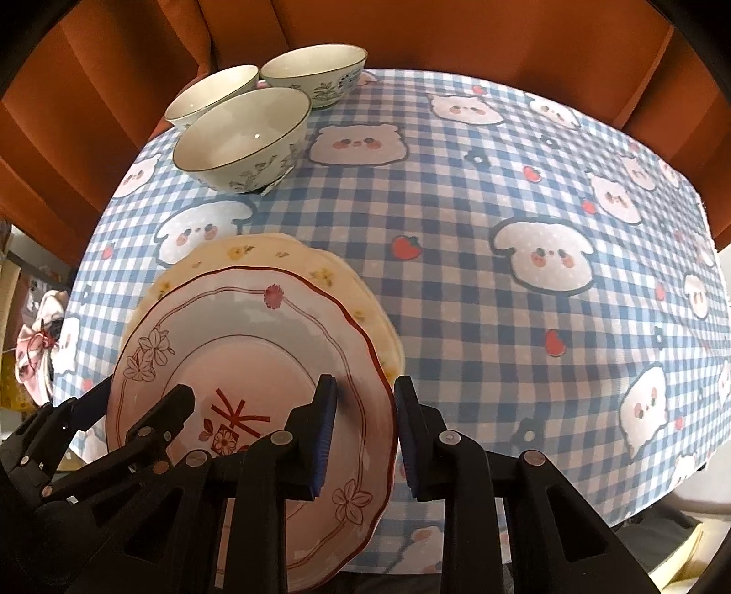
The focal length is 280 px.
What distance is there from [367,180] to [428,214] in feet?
0.212

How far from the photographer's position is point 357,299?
15.5 cm

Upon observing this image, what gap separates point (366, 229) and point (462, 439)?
0.589ft

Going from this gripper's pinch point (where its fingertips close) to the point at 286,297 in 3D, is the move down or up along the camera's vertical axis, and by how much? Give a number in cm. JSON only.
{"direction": "up", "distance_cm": 4.5}

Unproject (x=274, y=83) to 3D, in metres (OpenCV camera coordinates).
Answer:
(-0.094, -0.244, 0.213)

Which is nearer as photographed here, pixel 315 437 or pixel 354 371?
pixel 315 437

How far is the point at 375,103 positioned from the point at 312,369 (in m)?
0.323

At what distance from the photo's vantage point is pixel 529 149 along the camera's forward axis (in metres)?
0.250

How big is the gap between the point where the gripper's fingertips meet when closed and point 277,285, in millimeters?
71

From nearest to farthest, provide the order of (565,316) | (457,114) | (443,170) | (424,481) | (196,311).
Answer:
(424,481)
(196,311)
(565,316)
(443,170)
(457,114)

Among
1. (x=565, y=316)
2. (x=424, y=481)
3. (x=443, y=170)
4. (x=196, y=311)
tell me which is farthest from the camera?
(x=443, y=170)

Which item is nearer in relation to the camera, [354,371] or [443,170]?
[354,371]

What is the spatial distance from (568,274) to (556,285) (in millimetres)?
21

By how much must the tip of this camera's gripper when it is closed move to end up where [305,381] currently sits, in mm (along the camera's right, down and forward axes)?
(-31, -2, 9)

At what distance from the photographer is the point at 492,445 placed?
164mm

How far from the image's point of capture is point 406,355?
0.611 ft

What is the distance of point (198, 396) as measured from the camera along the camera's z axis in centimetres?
13.9

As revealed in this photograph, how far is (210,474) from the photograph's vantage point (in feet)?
0.200

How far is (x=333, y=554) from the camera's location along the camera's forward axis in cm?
8.5

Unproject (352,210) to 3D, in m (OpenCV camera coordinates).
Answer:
(-0.009, -0.085, 0.223)

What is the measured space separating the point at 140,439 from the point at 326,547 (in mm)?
88

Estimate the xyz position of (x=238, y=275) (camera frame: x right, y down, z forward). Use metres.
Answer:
(-0.072, -0.022, 0.149)

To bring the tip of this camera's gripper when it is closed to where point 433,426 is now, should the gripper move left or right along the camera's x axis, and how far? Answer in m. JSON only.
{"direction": "right", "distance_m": 0.021}

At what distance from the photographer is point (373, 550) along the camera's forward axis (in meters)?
0.144

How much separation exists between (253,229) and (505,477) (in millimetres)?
241

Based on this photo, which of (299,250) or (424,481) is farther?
(299,250)

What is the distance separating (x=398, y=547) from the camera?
0.144 meters
